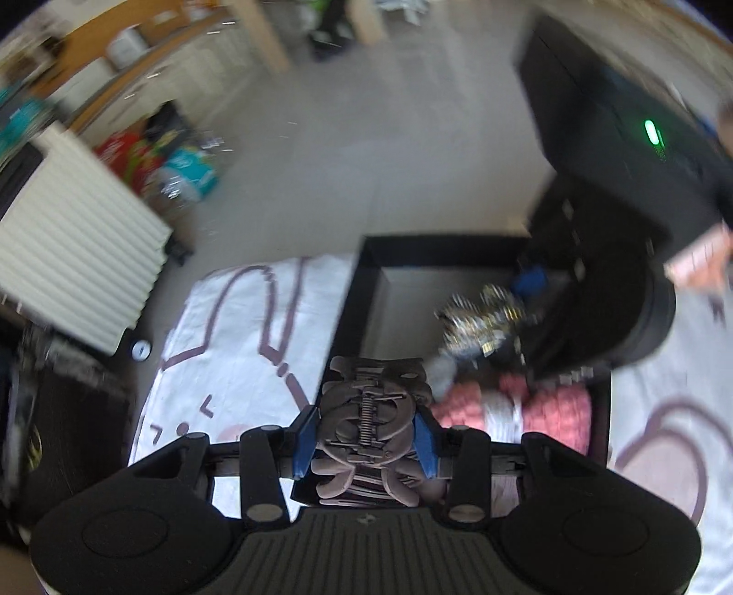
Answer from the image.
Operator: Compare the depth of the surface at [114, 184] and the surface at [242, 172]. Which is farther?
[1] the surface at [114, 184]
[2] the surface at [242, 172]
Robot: [2] the surface at [242, 172]
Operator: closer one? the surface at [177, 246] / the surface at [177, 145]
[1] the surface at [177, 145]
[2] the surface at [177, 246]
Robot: [2] the surface at [177, 246]
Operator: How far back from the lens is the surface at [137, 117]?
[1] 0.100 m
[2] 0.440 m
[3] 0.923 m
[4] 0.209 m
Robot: [3] 0.923 m
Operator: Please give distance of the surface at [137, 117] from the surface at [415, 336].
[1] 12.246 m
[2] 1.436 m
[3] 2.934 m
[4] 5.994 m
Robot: [2] 1.436 m
